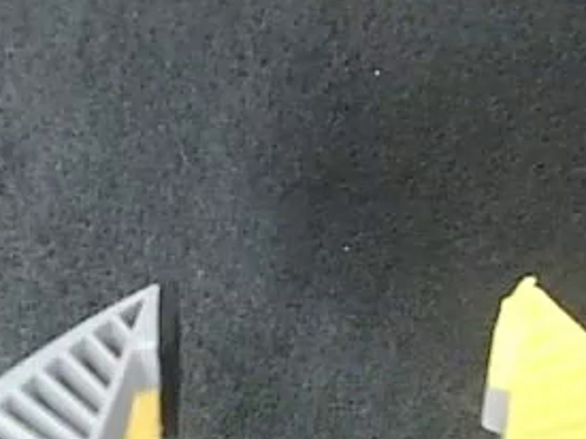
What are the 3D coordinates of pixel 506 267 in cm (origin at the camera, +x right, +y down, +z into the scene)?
(3.3, 0.7, 15.5)

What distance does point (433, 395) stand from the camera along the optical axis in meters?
0.161

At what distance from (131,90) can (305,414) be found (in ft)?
0.198

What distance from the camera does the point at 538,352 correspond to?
117mm

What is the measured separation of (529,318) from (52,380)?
0.192 ft

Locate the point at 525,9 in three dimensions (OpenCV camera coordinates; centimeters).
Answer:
(3.4, -3.1, 14.3)

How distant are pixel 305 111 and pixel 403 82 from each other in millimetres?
15

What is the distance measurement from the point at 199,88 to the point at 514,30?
4.7 centimetres

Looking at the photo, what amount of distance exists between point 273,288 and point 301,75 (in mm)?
35

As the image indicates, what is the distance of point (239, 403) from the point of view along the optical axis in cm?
16.1

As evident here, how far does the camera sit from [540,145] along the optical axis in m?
0.150

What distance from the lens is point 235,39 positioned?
5.65 inches

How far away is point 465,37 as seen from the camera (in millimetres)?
144

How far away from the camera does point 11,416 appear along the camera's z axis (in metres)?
0.101

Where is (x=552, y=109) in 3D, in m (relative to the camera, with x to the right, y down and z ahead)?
(0.039, -0.017, 0.148)

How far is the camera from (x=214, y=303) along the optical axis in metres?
0.156

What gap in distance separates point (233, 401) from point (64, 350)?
56mm

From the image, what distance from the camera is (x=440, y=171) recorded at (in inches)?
5.92
